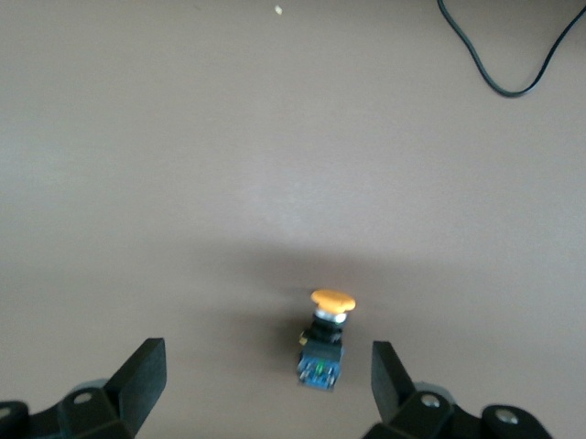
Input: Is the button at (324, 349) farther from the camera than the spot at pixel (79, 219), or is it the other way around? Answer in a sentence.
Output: That would be the spot at pixel (79, 219).
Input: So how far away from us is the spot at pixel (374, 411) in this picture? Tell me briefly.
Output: Roughly 13 inches from the viewpoint.
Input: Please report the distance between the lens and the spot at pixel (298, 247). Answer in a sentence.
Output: It's about 13 inches away.
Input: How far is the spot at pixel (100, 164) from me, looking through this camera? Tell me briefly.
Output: Roughly 13 inches.
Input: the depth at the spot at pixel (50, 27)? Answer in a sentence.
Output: The depth is 14 inches.
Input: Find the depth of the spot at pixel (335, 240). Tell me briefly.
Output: 13 inches from the camera.
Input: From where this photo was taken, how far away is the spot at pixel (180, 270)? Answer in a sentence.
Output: I'd say 13 inches.
